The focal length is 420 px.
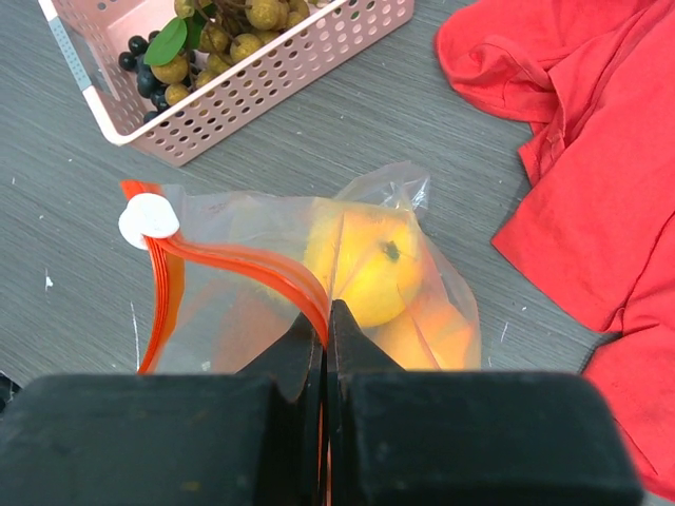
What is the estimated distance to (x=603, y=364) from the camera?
1.008 feet

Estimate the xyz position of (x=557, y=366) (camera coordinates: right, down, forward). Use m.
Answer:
(0.177, 0.085, 0.323)

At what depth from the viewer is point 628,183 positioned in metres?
0.311

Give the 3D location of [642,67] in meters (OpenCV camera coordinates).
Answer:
(0.232, -0.142, 0.306)

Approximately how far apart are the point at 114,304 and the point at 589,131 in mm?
432

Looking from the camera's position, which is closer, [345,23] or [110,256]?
[345,23]

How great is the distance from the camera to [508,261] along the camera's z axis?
0.340 metres

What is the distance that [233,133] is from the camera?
398mm

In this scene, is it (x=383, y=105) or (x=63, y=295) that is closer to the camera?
(x=383, y=105)

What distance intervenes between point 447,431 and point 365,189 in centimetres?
33.6

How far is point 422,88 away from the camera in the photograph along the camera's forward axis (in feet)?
1.225

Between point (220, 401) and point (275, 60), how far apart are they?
344mm

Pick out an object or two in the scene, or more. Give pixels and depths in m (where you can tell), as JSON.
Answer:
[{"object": "zipper", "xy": [237, 256]}, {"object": "berries", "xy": [227, 37], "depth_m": 0.331}, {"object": "bag", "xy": [211, 316]}, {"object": "basket", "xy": [274, 100], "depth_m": 0.383}]

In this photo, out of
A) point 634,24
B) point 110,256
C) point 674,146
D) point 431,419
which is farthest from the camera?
point 110,256

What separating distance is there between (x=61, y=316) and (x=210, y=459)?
1.488 feet

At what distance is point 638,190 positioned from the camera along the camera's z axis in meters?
0.311

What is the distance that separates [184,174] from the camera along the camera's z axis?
1.316 feet

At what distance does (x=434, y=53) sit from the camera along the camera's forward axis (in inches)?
14.80
